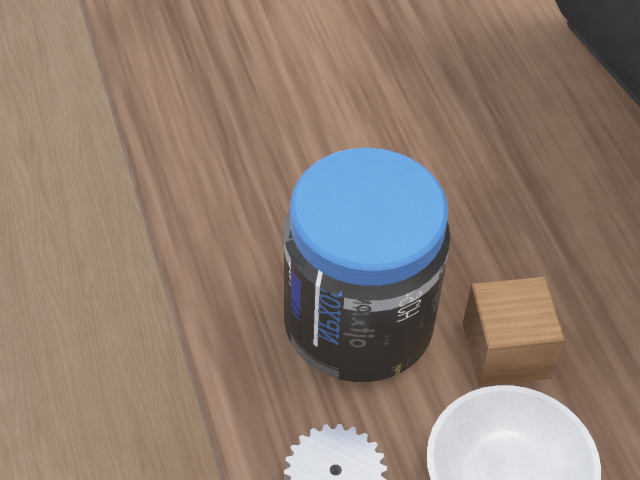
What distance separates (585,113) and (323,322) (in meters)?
0.241

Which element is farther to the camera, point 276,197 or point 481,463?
point 276,197

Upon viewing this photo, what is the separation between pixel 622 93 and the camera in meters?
0.674

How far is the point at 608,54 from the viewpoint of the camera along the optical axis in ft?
2.125

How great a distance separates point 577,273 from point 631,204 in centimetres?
5.9

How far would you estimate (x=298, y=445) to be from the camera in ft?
1.690

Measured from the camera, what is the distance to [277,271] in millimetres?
590

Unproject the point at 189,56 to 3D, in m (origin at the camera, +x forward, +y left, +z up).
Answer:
(0.685, 0.078, 0.110)

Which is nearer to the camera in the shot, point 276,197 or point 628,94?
point 276,197

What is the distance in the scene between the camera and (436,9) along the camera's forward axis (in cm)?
71.5

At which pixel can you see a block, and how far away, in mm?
[512, 331], 528 mm

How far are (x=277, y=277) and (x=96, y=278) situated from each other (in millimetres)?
784

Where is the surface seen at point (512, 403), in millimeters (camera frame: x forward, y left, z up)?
(531, -89, -76)

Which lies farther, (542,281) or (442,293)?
(442,293)

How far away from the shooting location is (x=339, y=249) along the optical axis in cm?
48.1

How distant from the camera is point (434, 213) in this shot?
1.621 ft

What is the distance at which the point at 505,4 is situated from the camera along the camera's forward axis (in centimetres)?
71.9

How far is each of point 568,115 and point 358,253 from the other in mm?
236
